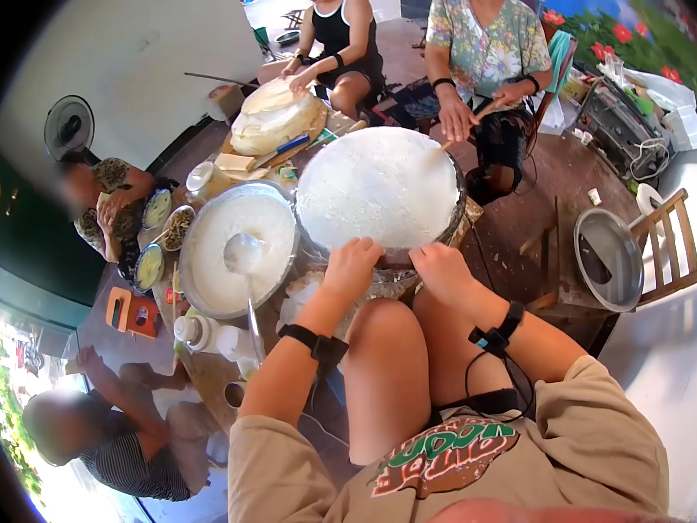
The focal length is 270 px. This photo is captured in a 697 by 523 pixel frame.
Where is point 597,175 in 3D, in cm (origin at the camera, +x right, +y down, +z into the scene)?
(145.9, -54.6, 101.2)

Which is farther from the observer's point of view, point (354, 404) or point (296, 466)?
point (354, 404)

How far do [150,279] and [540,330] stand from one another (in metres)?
1.062

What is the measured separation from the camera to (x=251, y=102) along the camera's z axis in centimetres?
94.5

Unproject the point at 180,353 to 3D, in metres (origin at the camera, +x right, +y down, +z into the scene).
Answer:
(-0.529, 0.275, 0.679)

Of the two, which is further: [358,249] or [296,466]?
[358,249]

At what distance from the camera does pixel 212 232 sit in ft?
2.333

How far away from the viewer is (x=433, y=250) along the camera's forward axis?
0.393m

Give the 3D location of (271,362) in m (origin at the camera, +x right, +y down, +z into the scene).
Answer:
(-0.101, 0.127, 0.318)

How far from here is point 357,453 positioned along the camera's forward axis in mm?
408

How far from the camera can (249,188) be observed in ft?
2.317

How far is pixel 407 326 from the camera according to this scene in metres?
0.400

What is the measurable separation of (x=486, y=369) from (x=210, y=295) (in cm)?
67.7

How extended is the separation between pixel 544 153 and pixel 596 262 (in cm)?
99.1

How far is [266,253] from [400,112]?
2.211ft

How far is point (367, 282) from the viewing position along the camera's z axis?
413 mm

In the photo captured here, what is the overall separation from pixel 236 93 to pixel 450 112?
1880mm

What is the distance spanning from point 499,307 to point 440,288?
94 mm

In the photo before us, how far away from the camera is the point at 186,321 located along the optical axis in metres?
0.485

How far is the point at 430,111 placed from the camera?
85.1cm
